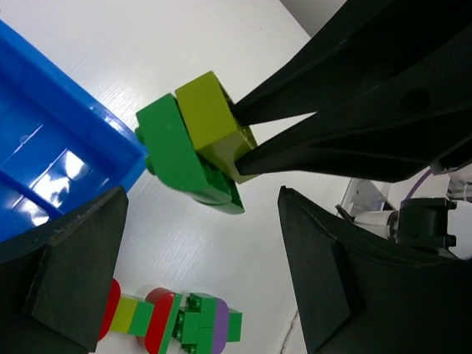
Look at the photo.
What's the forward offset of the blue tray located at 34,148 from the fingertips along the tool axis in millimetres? 138 millimeters
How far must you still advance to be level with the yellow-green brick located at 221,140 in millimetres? 5 millimeters
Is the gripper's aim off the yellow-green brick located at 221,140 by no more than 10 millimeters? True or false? false
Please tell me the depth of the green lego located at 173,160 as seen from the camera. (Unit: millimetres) 130 millimeters
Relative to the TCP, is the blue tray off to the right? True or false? false
